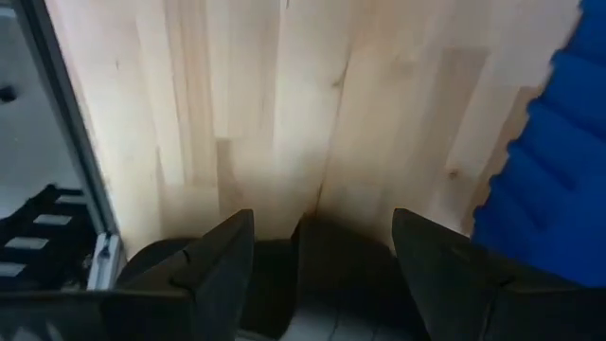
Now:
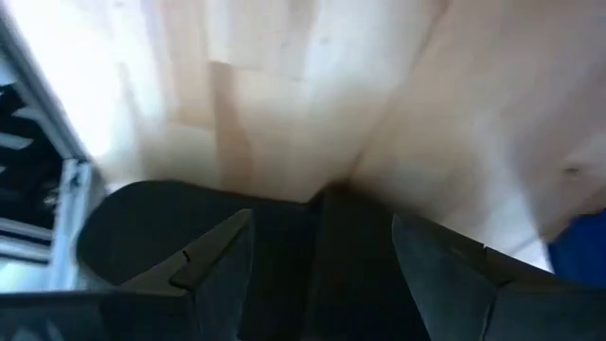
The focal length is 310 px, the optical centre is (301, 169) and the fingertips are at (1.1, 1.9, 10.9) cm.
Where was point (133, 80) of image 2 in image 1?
[162, 161]
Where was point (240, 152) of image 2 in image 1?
[236, 202]
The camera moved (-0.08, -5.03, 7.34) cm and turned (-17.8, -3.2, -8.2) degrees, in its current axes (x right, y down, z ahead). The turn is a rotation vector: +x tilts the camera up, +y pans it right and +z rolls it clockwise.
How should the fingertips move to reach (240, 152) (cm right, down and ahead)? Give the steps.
Match in image 1: (236, 202)
Lens distortion: small
Corrected for the turn = (236, 202) rotated by (17.8, 3.2, 8.2) degrees = (256, 97)
Shift in y = 97 - 152 = -55 px
Pixels from centre = 97 - 169 = -72 px
Depth = (focal length * move down - pixels from centre * move ahead) / shift = (310 * (-5.03) - (-72) * 7.34) / (-55) = (-1559.3 - (-528.48)) / (-55) = -1030.82 / (-55) = 18.7 cm
Right of the camera = (x - centre x) * depth / focal length = (240 - 301) * 18.7 / 310 = -3.7 cm
Down from the camera = (y - centre y) * depth / focal length = (152 - 169) * 18.7 / 310 = -1.0 cm
From the fingertips = (right, down, depth) - fingertips = (-3.7, -1.0, 18.7) - (1.1, 1.9, 10.9) = (-4.8, -2.9, 7.8) cm
If I closed now, would that point be between the fingertips? no
